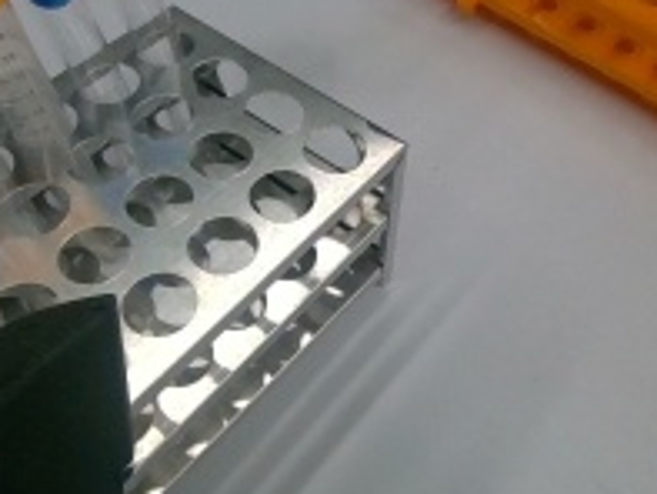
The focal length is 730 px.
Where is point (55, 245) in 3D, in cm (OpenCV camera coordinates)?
(-7.1, 0.0, 19.9)

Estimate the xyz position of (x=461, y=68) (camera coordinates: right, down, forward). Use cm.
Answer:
(6.6, -8.7, 35.2)

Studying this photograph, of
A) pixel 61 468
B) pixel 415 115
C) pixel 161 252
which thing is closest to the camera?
pixel 61 468

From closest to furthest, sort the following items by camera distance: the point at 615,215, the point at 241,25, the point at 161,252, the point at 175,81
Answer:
the point at 161,252 < the point at 175,81 < the point at 615,215 < the point at 241,25

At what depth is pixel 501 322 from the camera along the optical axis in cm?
27.1

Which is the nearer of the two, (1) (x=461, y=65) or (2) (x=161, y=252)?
(2) (x=161, y=252)

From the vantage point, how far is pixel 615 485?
23.5cm

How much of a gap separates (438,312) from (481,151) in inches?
3.42

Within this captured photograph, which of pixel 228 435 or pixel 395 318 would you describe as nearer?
pixel 228 435

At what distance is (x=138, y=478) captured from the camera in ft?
0.681

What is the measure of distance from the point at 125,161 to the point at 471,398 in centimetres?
13.9

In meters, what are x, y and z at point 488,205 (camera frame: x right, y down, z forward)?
(0.068, -0.018, 0.303)

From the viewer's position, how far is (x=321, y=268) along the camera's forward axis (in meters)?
0.232

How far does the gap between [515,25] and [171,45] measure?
0.202m

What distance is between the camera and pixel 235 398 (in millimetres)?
234

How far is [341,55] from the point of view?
1.168 feet

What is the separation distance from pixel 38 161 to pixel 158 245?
4.7 cm

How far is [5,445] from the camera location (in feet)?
0.225

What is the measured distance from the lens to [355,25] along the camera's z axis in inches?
14.50

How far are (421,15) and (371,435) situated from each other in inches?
8.94

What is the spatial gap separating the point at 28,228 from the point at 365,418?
121 millimetres

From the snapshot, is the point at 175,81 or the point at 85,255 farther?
the point at 175,81

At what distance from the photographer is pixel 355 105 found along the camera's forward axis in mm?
336
